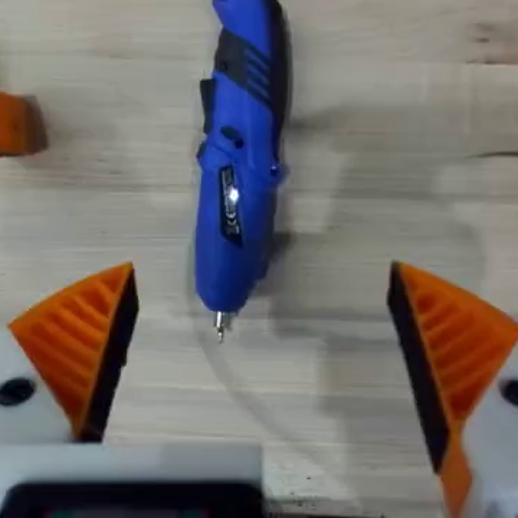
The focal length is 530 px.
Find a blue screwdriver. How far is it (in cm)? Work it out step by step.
Pixel: (239, 158)
Endpoints: (198, 166), (283, 170)
Size in pixels = √((283 - 198)² + (170 - 166)²) = 85 px
Physical size ≈ 5.4 cm
Distance from the camera = focal length × physical size / size in pixels = 530 × 5.4 / 85 = 33.7 cm
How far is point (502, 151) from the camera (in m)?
0.358
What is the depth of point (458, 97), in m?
0.353
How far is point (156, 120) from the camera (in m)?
0.365
